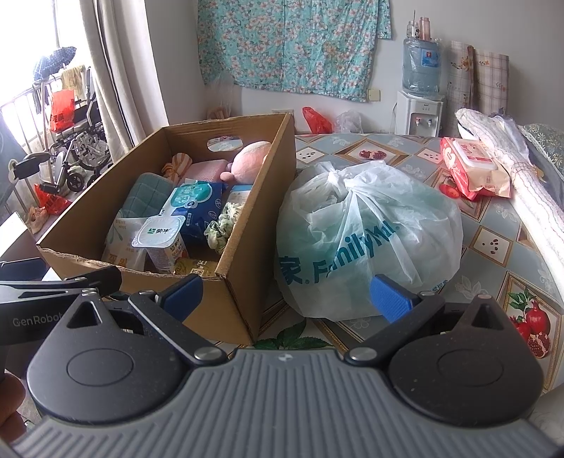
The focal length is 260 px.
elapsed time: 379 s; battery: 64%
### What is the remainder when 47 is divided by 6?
The remainder is 5.

### How far is the point at [220, 225] away from the pink plush toy at [248, 162] in cm? Just the number.
14.2

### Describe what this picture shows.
A robot gripper is in front of a table holding an open cardboard box of assorted items and a large plastic bag, with a water dispenser and a floral curtain in the background.

### From the red wipes pack at [472, 169], how far is the yogurt cup at [160, 232] in cm? Just the number.
52.0

### How far away from the viewer does the pink plush toy at [248, 162] sit in cm? Just the number.
42.7

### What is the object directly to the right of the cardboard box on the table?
A whitish plastic bag

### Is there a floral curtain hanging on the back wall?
Yes, there is.

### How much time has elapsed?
The elapsed time is 379 seconds.

